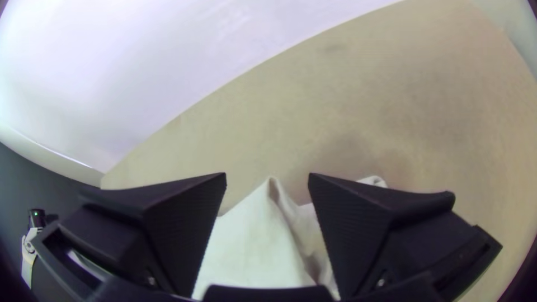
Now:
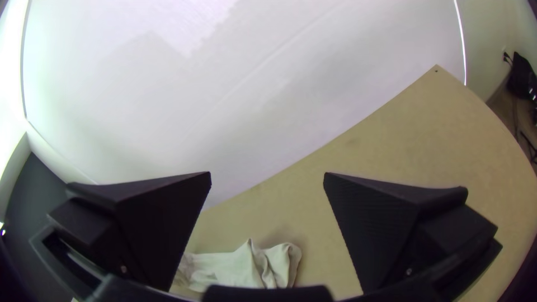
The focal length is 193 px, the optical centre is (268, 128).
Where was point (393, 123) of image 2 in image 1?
[405, 32]
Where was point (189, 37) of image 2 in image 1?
out of view
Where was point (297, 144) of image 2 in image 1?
[240, 58]
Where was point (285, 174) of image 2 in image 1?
[214, 99]
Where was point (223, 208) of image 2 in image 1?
[139, 153]
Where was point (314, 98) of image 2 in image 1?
out of view
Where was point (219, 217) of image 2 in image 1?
[134, 166]
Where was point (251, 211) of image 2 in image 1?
[167, 159]
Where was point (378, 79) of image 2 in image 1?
out of view
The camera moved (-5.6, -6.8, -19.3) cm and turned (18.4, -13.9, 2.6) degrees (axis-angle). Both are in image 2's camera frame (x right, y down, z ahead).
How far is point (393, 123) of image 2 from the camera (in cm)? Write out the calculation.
In image 1: (405, 32)
Lens distortion: too large to triangulate
Estimated depth ≈ 36.1 cm
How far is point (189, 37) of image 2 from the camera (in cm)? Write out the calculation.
In image 1: out of view, so can't triangulate
Estimated depth ≈ 38.3 cm
